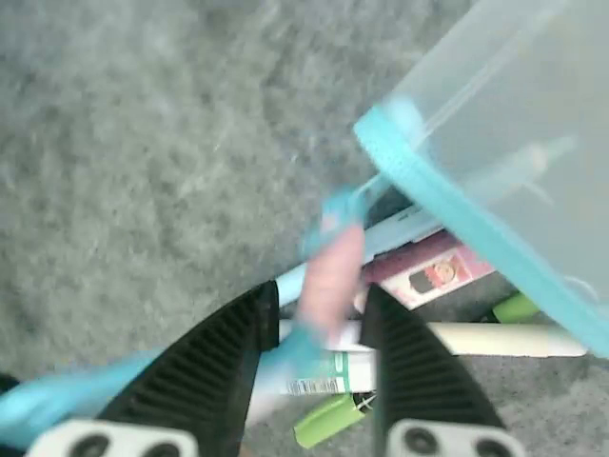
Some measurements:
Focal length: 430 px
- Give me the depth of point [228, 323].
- roughly 11.2 cm
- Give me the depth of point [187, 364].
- roughly 9.5 cm
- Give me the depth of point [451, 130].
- roughly 13.5 cm
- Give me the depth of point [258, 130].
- roughly 13.9 cm
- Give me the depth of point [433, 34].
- roughly 12.1 cm
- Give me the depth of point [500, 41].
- roughly 12.1 cm
